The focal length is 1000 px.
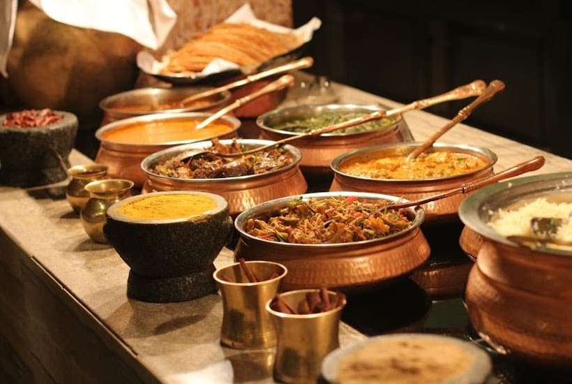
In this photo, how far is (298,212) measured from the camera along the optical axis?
7.70ft

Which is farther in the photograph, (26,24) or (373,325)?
(26,24)

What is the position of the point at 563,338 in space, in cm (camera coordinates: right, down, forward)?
(46, 25, 167)

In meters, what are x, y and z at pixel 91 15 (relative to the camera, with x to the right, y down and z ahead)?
(-0.74, -0.68, 3.82)

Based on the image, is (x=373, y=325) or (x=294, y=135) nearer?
(x=373, y=325)

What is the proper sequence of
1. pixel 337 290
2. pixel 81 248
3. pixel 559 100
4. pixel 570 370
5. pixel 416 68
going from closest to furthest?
pixel 570 370
pixel 337 290
pixel 81 248
pixel 559 100
pixel 416 68

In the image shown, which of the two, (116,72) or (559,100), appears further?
(559,100)

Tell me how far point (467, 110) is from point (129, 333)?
4.01 ft

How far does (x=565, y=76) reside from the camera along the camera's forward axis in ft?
18.6

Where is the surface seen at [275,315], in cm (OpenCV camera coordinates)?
(-2, 22, 176)

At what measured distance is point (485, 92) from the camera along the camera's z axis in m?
2.87

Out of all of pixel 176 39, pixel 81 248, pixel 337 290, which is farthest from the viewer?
pixel 176 39

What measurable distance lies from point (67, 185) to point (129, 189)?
678mm

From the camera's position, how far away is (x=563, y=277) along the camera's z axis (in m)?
1.65

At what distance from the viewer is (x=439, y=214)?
2.47 meters

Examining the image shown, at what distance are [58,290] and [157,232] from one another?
1.54 ft

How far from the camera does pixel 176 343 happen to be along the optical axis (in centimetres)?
208

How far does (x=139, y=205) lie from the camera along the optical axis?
2363 millimetres

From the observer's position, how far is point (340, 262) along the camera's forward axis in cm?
210

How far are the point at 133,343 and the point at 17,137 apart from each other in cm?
150

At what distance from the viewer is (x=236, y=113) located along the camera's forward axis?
3.91 metres

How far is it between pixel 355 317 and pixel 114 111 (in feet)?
5.38

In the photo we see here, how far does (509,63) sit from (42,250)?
405 cm
